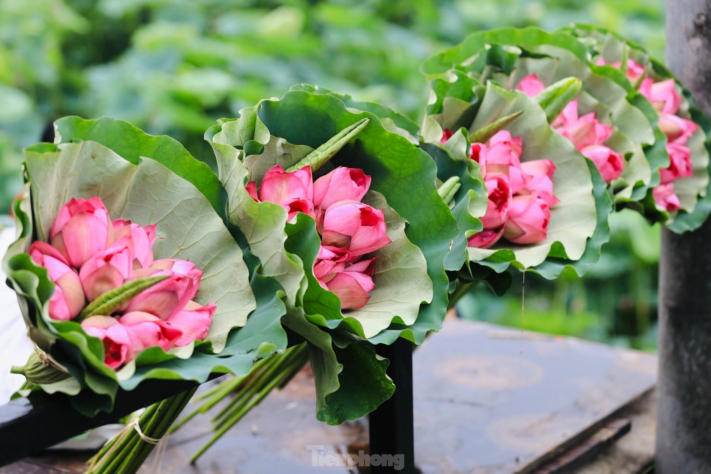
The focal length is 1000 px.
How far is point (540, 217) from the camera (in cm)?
144.7
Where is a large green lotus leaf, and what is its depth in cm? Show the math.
Location: (387, 180)
Opposite edges: (259, 103), (446, 283)
Span in the image = sqrt((446 - 259)**2 + (283 - 103)**2) = 260 px
True span ~ 32.8 cm
Depth = focal length * true span / span in the image = 1000 * 32.8 / 260 = 126.2 cm
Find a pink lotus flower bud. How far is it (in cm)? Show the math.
Location: (61, 280)
Opposite edges: (42, 242), (75, 317)
Span in the image = sqrt((75 - 42)**2 + (317 - 242)**2) = 82 px
True span ~ 8.7 cm
Depth = focal length * true span / span in the image = 1000 * 8.7 / 82 = 106.1 cm
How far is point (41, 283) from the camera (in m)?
1.033
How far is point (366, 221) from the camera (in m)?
1.212
